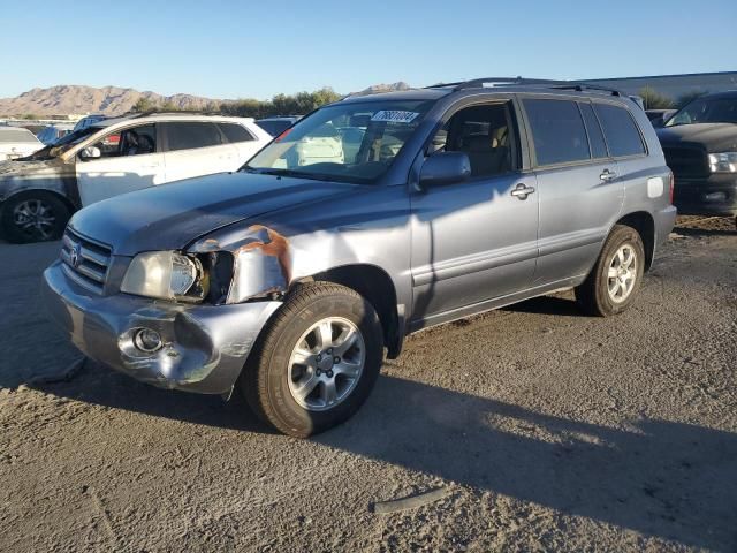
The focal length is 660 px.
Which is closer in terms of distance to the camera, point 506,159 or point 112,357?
point 112,357

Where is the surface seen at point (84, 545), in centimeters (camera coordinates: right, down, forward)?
(-113, 107, 262)

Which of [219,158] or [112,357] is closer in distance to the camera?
[112,357]

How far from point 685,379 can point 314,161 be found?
2.80 m

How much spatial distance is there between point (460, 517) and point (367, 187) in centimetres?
187

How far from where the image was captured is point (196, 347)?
309cm

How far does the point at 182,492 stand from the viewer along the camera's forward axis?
117 inches

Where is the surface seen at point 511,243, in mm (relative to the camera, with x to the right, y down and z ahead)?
(946, -217, 4352)

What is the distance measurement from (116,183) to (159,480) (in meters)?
6.77

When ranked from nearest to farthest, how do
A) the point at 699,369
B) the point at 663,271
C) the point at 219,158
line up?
the point at 699,369 → the point at 663,271 → the point at 219,158

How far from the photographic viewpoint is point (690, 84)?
1619 inches

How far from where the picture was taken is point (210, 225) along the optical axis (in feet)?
10.8

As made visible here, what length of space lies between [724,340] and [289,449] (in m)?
3.47

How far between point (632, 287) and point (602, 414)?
2.12 meters

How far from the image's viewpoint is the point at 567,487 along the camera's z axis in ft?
9.93

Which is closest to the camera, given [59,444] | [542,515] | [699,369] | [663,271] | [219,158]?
[542,515]

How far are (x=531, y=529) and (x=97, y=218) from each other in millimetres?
2755

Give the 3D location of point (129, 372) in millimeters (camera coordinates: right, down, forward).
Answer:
(-1153, 464, 3182)

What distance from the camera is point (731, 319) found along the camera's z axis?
5.39m

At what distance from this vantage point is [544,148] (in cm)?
468

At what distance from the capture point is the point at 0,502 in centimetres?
290

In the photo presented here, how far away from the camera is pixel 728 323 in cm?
530

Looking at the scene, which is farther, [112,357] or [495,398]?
[495,398]
